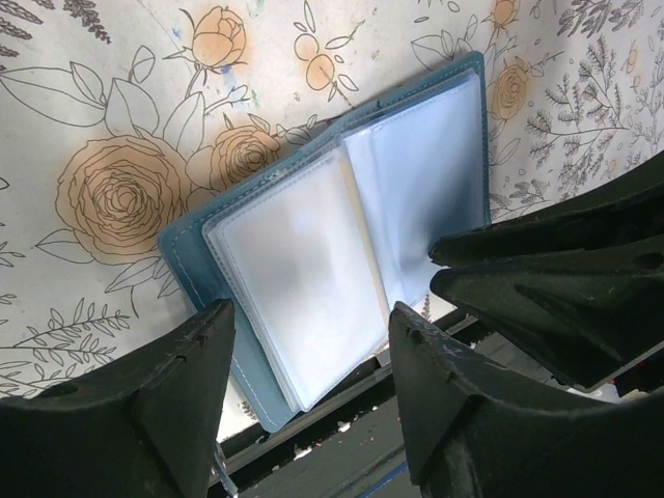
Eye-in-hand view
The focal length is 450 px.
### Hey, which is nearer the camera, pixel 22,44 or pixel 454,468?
Pixel 454,468

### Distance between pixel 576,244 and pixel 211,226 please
155 millimeters

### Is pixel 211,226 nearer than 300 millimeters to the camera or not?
Yes

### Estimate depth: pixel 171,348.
97 millimeters

